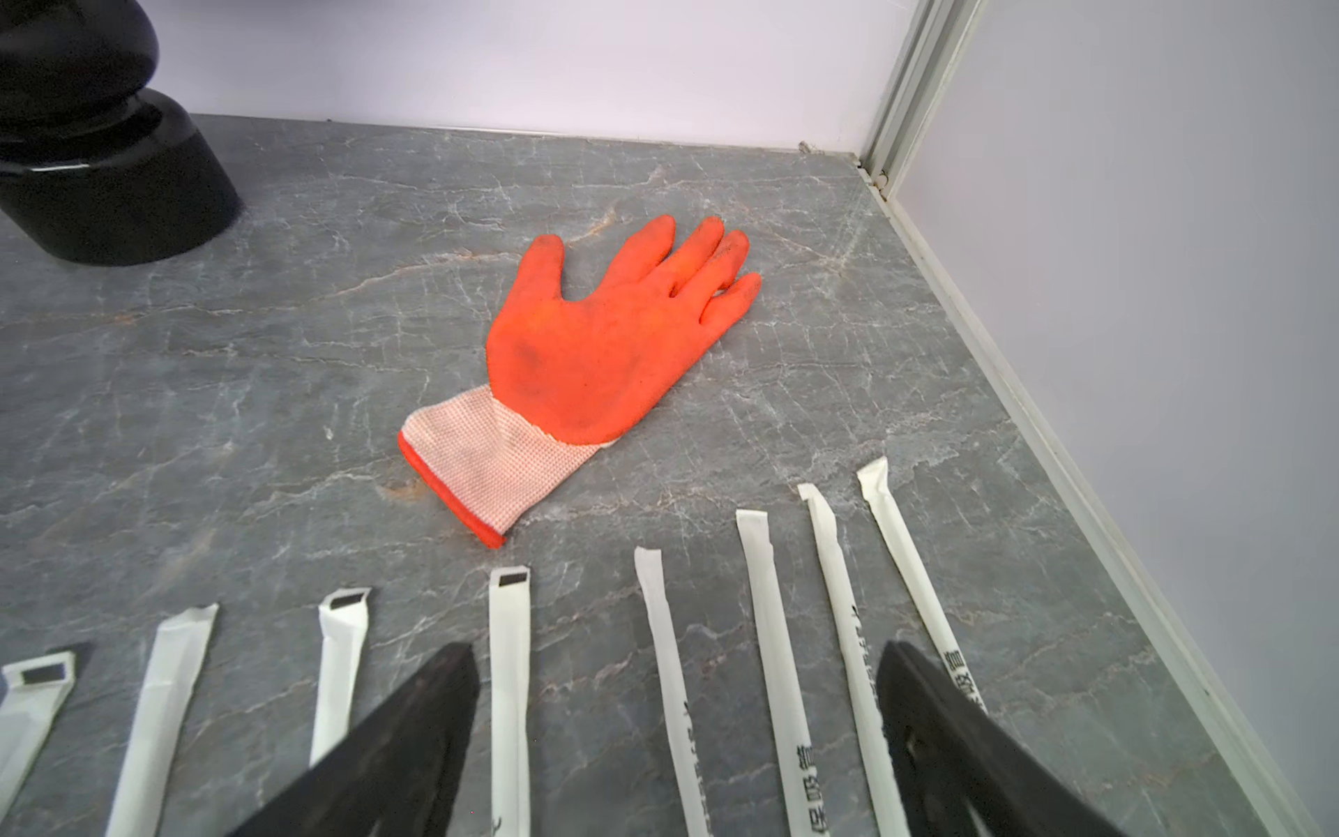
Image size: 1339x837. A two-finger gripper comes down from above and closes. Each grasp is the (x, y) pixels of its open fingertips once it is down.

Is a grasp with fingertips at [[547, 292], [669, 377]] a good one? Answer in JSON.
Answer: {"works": false, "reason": "too_narrow"}

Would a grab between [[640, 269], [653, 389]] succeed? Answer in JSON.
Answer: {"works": false, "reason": "too_narrow"}

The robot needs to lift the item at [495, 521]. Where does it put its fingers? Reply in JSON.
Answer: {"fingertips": [[588, 286], [709, 370]]}

